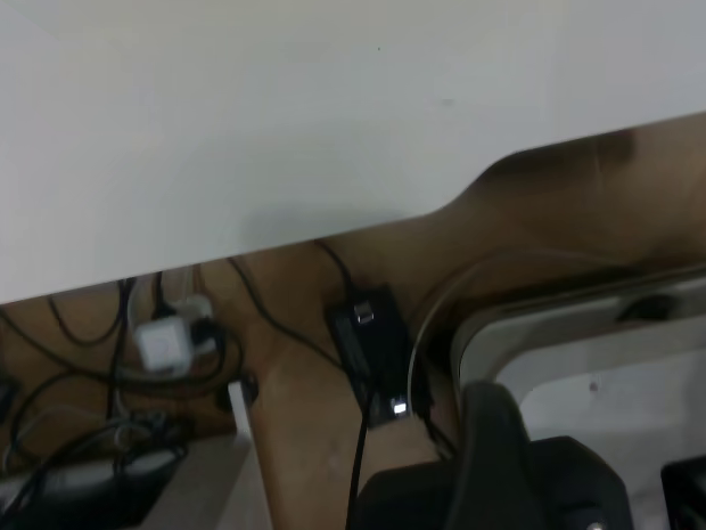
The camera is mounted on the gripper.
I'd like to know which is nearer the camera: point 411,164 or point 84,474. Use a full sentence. Point 411,164 and point 84,474 differ in depth, and the closer of them is point 411,164.
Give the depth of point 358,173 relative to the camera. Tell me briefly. The distance between the lens and point 358,173 is 0.41m.
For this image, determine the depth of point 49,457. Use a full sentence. As far as I can tell, point 49,457 is 1.38m from the camera.
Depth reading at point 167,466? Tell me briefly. The distance from the camera to point 167,466 is 1.32m.
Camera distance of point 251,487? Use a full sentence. Seen from the camera, point 251,487 lies at a depth of 1.30m.
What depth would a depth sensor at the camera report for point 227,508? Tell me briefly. The camera sees point 227,508 at a depth of 1.10m.
